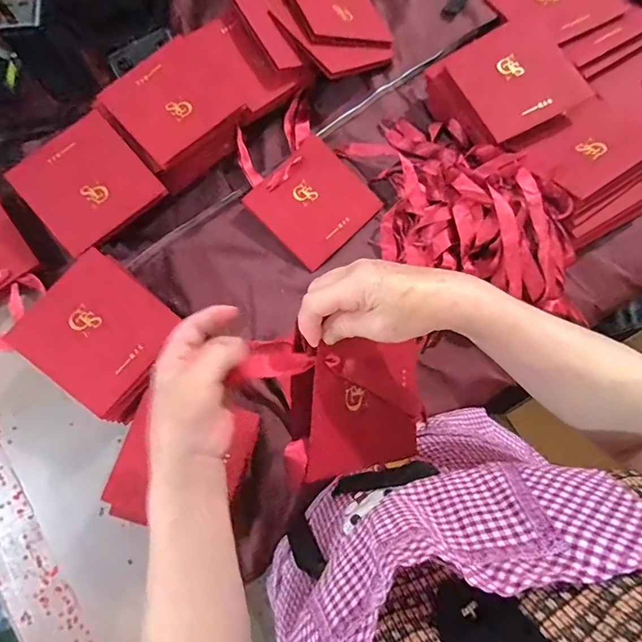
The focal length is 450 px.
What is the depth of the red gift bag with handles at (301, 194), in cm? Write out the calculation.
Edges: (239, 128), (332, 256)
Physical span ≈ 22.0 cm
Span in pixels = √((332 − 239)² + (256 − 128)²) = 158 px
Depth = focal length × physical span ÷ span in pixels = 450 × 22.0 ÷ 158 = 62.7 cm
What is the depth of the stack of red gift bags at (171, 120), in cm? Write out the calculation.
Edges: (130, 144), (232, 62)
Physical span ≈ 18.2 cm
Span in pixels = √((232 − 130)² + (144 − 62)²) = 131 px
Depth = focal length × physical span ÷ span in pixels = 450 × 18.2 ÷ 131 = 62.5 cm
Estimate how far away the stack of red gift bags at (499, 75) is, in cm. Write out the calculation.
Edges: (439, 119), (561, 49)
Physical span ≈ 19.5 cm
Span in pixels = √((561 − 439)² + (119 − 49)²) = 141 px
Depth = focal length × physical span ÷ span in pixels = 450 × 19.5 ÷ 141 = 62.2 cm
